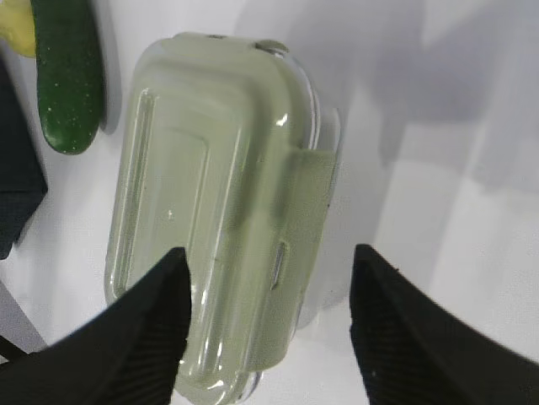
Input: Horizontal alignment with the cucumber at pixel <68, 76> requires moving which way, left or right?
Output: left
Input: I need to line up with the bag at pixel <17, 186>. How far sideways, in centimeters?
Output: left: 21.6cm
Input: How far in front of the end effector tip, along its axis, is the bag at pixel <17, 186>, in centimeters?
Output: roughly 24.1cm
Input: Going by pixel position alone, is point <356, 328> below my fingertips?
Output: yes
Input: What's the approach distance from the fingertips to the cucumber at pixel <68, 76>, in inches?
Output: roughly 7.8in
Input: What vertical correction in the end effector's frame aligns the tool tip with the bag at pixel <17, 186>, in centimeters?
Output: down: 7.9cm
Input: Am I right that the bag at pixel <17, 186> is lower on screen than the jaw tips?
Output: no
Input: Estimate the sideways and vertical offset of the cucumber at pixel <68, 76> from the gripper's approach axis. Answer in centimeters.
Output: left: 13.4cm, then up: 2.3cm
